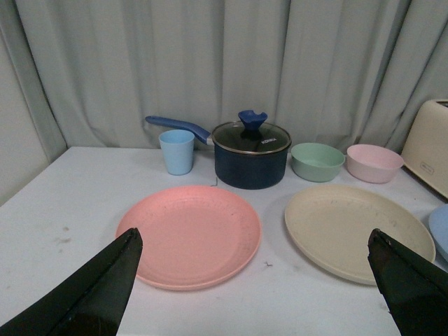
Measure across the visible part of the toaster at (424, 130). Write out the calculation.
Physical span ≈ 17.3 cm
Opposite edges: (424, 103), (424, 181)
Span in pixels = 181 − 103 = 78 px
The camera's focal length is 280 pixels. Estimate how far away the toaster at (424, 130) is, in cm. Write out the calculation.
Distance = focal length × physical span / span in pixels = 280 × 17.3 / 78 = 62.1 cm
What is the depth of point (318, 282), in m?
0.389
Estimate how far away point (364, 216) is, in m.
0.501
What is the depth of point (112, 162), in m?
0.671
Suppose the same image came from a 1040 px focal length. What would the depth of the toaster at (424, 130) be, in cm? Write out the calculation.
Distance = focal length × physical span / span in pixels = 1040 × 17.3 / 78 = 230.7 cm
